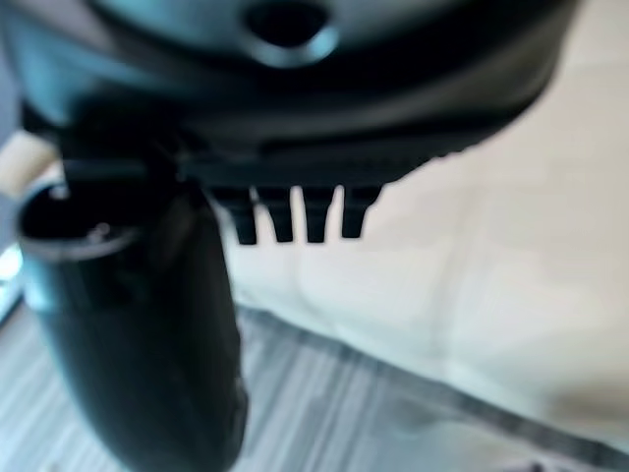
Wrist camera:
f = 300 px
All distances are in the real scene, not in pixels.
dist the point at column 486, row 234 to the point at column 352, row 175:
244 millimeters
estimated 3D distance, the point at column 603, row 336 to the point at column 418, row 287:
142 millimeters
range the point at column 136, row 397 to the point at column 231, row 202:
66 millimeters
